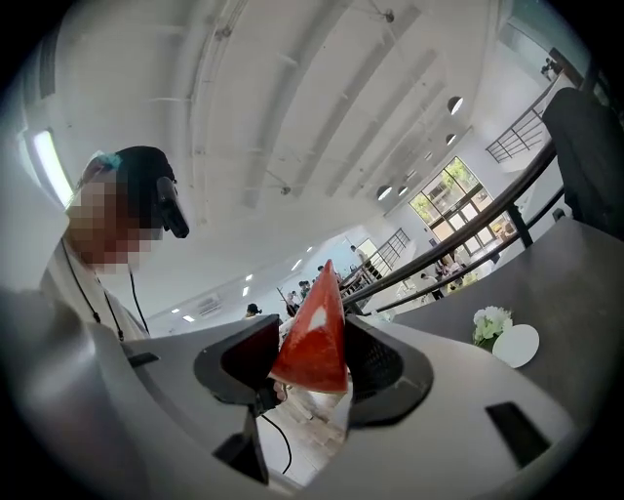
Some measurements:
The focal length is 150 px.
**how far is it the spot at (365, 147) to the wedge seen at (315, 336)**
Around 4.73 m.

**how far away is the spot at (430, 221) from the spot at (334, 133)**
Around 5.65 m.

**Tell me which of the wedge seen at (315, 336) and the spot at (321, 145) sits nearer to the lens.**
The wedge seen at (315, 336).

